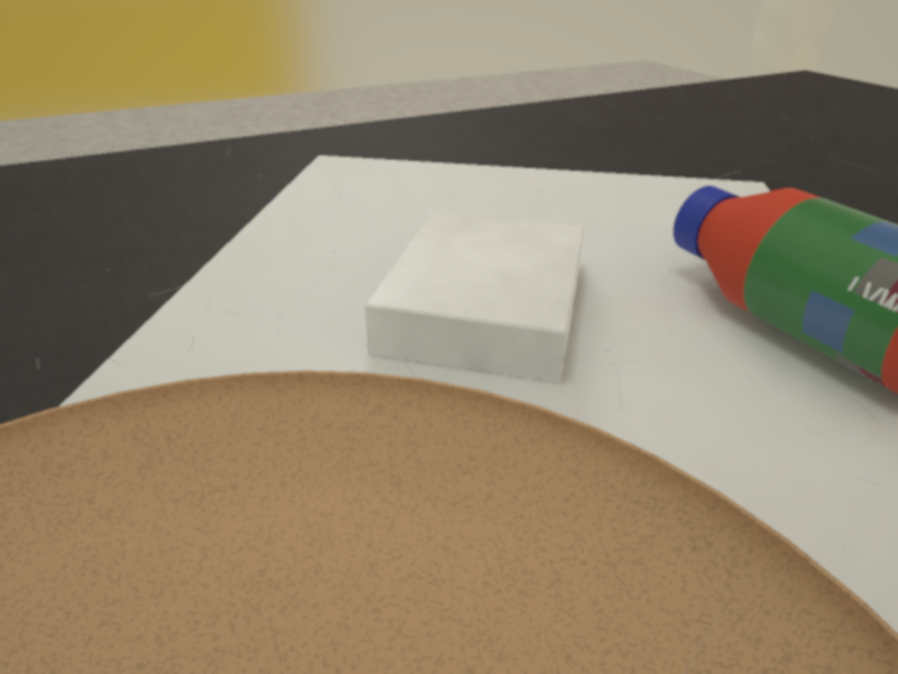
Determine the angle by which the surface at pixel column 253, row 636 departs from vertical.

90°

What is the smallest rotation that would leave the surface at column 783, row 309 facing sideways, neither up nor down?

17°

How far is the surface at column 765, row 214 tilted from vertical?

52°

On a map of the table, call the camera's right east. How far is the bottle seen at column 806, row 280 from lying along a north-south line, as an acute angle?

29°

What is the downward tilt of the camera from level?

32°

